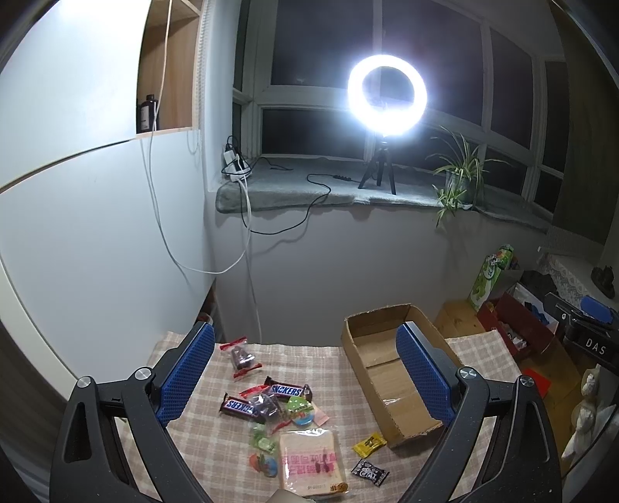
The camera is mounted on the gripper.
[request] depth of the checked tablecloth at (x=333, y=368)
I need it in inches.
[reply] 16.0 inches.
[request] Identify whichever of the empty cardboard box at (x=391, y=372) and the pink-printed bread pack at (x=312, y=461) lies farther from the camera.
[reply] The empty cardboard box.
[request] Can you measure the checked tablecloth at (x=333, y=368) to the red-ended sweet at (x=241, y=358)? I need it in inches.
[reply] 6.6 inches.
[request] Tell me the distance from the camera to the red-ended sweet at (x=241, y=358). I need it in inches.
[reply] 14.8 inches.
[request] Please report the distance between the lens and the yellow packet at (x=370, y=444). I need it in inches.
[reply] 10.5 inches.
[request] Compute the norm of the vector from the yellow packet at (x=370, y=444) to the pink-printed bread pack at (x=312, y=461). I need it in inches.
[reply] 3.8 inches.
